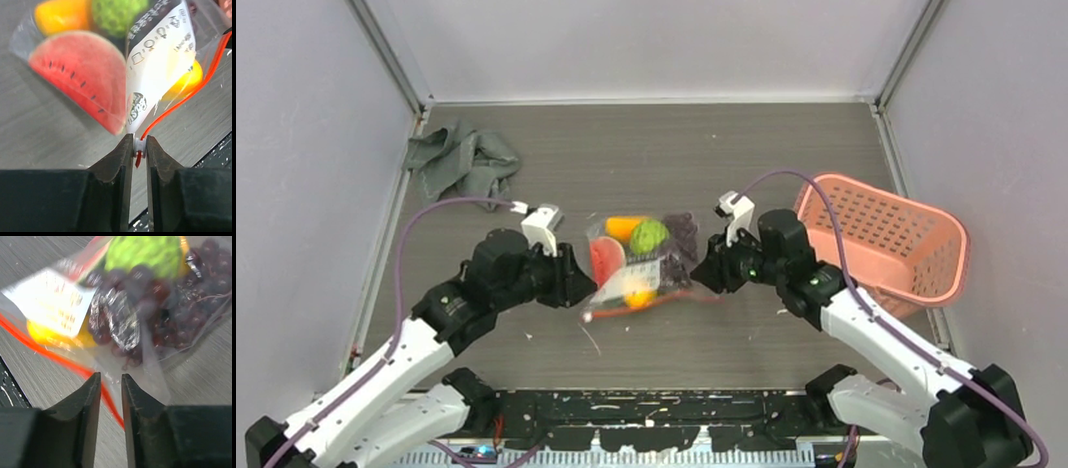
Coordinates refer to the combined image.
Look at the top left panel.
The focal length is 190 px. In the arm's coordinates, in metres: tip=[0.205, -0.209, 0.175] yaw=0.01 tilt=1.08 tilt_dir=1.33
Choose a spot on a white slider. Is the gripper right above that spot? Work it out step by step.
White slider: pixel (139, 143)
Going straight down, the gripper lands at: (96, 140)
Gap right in the image ≈ -0.003 m
Gap up in the image ≈ -0.004 m
Image right, in the arm's axes = (cos(yaw), sin(yaw)) = (cos(0.01), sin(0.01)) = (1.000, 0.010)
Image up, in the arm's axes = (-sin(yaw), cos(yaw)) = (-0.010, 1.000)
Move = gap right * image right + gap up * image up = -0.003 * (1.000, 0.010) + (-0.004) * (-0.010, 1.000) = (-0.003, -0.004) m
Target = tip + move = (0.205, -0.209) + (-0.003, -0.004) = (0.202, -0.213) m
Distance to move = sqrt((-0.003)^2 + (-0.004)^2) = 0.005 m
Lined up (within 0.02 m)? 0.005 < 0.02, so yes
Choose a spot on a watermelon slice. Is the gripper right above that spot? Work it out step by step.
Watermelon slice: pixel (78, 72)
Going straight down, the gripper lands at: (96, 140)
Gap right in the image ≈ -0.040 m
Gap up in the image ≈ 0.074 m
Image right, in the arm's axes = (cos(yaw), sin(yaw)) = (cos(0.01), sin(0.01)) = (1.000, 0.010)
Image up, in the arm's axes = (-sin(yaw), cos(yaw)) = (-0.010, 1.000)
Move = gap right * image right + gap up * image up = -0.040 * (1.000, 0.010) + 0.074 * (-0.010, 1.000) = (-0.041, 0.074) m
Target = tip + move = (0.205, -0.209) + (-0.041, 0.074) = (0.164, -0.135) m
Distance to move = sqrt((-0.041)^2 + 0.074^2) = 0.085 m
Lined up (within 0.02 m)? 0.085 >= 0.02, so no
